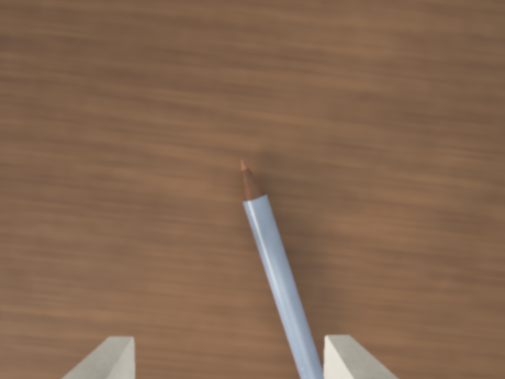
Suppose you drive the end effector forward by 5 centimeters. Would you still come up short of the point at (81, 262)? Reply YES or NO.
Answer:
NO
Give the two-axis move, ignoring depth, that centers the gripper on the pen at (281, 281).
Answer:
I'd say 2 centimeters right and 2 centimeters up.
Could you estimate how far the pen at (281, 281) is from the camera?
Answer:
Around 13 centimeters.
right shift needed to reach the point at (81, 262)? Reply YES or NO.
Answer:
NO
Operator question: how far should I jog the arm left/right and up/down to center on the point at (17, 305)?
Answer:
About 9 centimeters left and 0 centimeters up.
